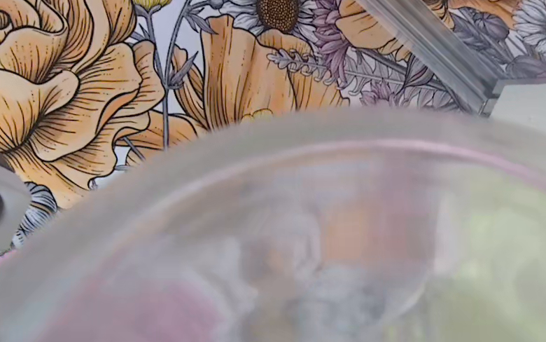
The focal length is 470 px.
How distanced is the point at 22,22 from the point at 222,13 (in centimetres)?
19.2

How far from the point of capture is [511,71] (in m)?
0.60

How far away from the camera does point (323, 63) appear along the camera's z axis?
620mm

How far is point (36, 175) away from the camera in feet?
1.83

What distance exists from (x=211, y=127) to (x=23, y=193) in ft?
1.21

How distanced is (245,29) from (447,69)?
27.8 cm

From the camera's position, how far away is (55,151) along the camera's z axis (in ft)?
1.84

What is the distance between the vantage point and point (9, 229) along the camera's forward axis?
0.23m

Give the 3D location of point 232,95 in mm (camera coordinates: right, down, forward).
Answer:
(-41, -79, 598)

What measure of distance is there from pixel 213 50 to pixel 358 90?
0.610 ft

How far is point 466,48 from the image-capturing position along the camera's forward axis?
2.032 feet

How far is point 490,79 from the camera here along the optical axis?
2.101ft

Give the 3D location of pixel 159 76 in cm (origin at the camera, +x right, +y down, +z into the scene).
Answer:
(-11.8, -9.2, 57.9)

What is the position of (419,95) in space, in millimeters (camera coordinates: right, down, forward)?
(209, -98, 658)

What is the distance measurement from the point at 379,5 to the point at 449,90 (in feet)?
0.48

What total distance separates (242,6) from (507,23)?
0.31 m

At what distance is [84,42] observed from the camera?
0.56m

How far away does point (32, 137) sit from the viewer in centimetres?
55.6
